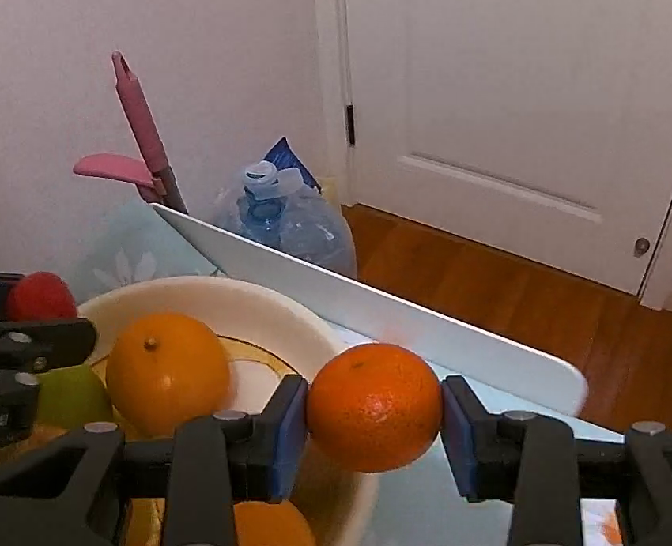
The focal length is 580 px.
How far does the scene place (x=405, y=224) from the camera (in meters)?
1.532

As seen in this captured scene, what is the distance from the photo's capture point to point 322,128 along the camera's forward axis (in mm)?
1442

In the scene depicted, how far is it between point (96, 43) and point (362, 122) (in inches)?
29.33

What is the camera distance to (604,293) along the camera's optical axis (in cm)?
131.8

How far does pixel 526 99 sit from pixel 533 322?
0.500 metres

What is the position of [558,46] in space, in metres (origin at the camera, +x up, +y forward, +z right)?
(0.428, 1.002, 0.418)

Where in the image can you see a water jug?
(290,221)

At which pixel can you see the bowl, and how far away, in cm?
(282, 318), 30.2 cm

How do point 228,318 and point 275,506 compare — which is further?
point 228,318

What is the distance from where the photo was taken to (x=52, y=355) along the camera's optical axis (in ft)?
0.608

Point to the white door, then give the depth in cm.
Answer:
(528, 1), 97.7 cm

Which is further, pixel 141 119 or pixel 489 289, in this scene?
pixel 489 289

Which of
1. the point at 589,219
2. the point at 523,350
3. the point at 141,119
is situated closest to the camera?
the point at 523,350

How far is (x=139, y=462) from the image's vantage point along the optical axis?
91 millimetres

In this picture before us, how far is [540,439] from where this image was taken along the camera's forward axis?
0.089 m

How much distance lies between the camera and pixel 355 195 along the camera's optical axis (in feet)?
5.199

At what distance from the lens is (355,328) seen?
321 millimetres

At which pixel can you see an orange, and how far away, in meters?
(372, 408), 0.124 meters

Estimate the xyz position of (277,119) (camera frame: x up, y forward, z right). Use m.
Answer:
(0.339, 1.276, -0.131)

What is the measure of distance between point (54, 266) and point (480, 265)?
3.184 feet

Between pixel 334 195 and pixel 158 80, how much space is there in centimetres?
70.5

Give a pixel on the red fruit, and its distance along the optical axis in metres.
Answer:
(39, 295), 0.207 metres
